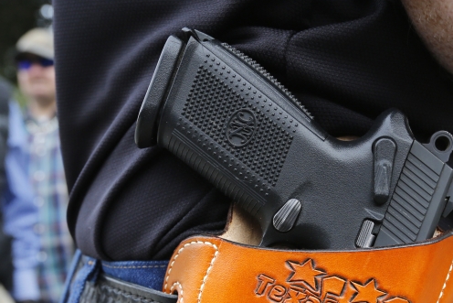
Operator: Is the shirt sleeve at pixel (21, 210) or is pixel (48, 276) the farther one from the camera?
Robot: Pixel (48, 276)
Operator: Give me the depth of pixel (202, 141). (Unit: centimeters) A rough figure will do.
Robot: 66 cm
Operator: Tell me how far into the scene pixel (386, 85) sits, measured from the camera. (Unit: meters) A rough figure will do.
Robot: 0.69 m
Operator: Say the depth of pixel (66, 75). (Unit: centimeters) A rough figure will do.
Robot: 76 cm
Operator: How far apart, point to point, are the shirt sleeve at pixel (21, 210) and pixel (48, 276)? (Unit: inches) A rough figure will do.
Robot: 18 in
